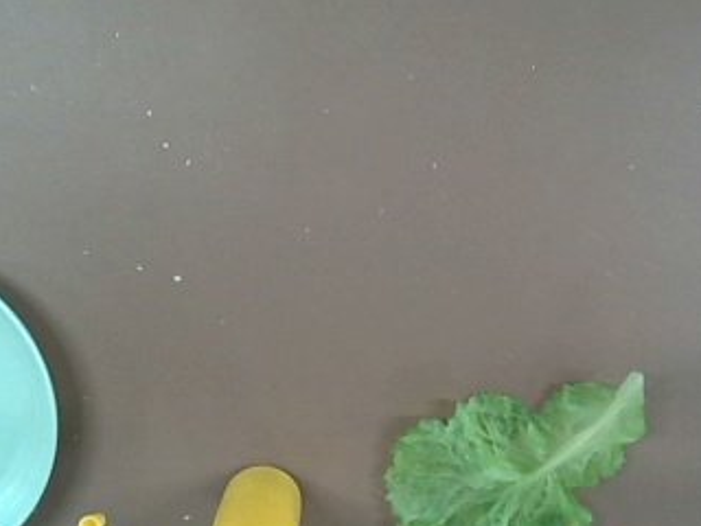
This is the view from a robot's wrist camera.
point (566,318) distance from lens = 0.497 m
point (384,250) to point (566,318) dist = 0.115 m
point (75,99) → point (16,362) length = 0.158 m
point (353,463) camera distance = 0.512 m
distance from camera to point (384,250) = 0.497 m
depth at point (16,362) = 0.507 m
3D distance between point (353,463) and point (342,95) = 0.219 m
